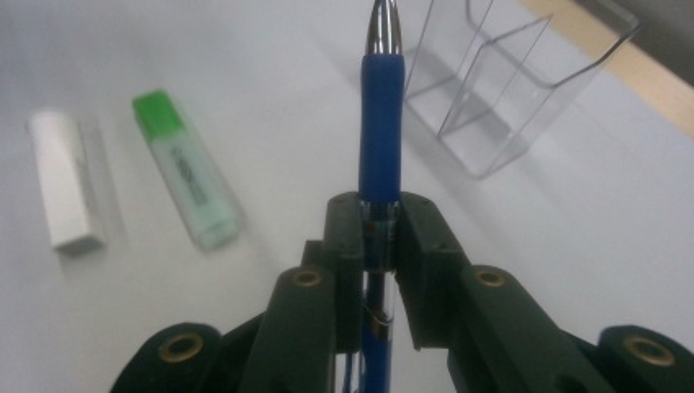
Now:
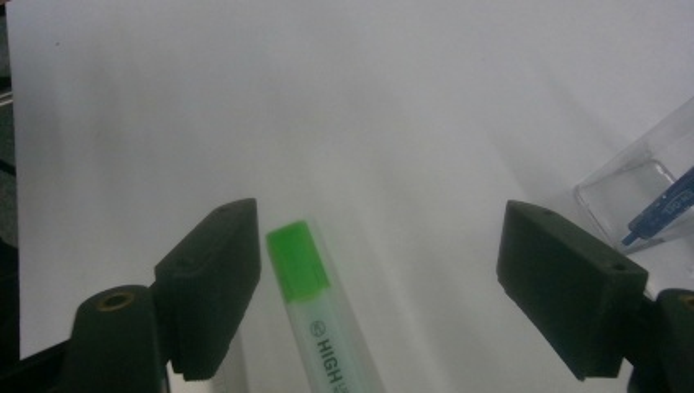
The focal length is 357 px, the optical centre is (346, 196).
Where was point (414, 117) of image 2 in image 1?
[258, 29]
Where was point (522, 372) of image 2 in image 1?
[338, 173]
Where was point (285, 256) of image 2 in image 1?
[148, 111]
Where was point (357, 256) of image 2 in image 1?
[212, 116]
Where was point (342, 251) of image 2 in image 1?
[200, 113]
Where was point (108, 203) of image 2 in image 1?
out of view
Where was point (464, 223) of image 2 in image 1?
[295, 91]
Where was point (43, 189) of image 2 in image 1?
out of view
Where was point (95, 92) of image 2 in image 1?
out of view
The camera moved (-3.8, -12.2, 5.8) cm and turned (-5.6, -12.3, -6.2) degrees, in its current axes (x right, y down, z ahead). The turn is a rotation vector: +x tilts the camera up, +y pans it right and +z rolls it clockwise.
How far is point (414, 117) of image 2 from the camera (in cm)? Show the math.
Match in image 1: (258, 29)
Lens distortion: small
Without the rotation = (258, 29) rotated by (5.6, 12.3, 6.2) degrees = (355, -16)
Parallax in y = -16 - 117 = -133 px
Pixels from centre = -16 - 196 = -212 px
Depth = (focal length × move down - pixels from centre × move ahead) / parallax = (357 × (-12.2) - (-212) × 5.8) / (-133) = (-4355.4 - (-1229.6)) / (-133) = -3125.8 / (-133) = 23.5 cm
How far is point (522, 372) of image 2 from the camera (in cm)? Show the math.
Match in image 1: (338, 173)
Lens distortion: small
Without the rotation = (338, 173) rotated by (5.6, 12.3, 6.2) degrees = (420, 140)
Parallax in y = 140 - 372 = -232 px
Pixels from centre = 140 - 196 = -56 px
Depth = (focal length × move down - pixels from centre × move ahead) / parallax = (357 × (-12.2) - (-56) × 5.8) / (-232) = (-4355.4 - (-324.8)) / (-232) = -4030.6 / (-232) = 17.4 cm
